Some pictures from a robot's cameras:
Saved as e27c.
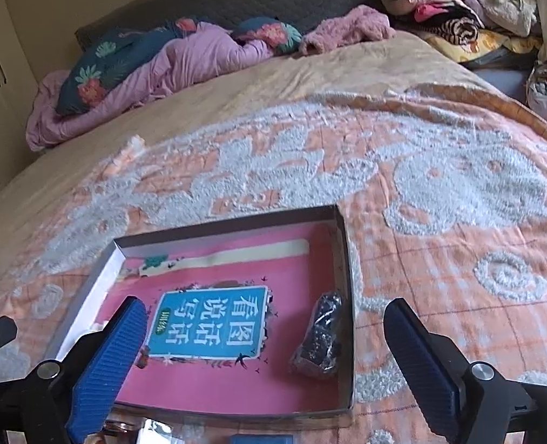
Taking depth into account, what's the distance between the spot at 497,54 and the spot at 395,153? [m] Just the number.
1.253
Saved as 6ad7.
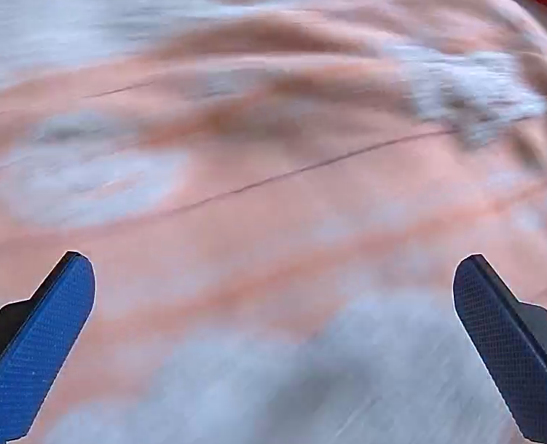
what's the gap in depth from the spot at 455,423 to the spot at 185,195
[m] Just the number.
0.040
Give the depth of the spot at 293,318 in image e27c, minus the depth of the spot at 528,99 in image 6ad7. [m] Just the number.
0.124
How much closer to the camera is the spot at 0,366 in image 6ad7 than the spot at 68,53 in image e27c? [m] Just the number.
1.986
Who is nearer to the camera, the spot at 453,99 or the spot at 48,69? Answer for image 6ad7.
spot at 453,99
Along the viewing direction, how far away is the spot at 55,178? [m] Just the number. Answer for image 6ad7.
0.165
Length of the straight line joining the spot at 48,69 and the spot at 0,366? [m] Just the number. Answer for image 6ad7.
0.184
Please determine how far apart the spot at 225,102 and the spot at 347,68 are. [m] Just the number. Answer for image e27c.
0.404
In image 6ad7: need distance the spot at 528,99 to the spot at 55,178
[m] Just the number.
0.204
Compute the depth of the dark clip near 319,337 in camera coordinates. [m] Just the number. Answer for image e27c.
0.238
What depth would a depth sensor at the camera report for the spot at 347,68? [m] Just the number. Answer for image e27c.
0.956
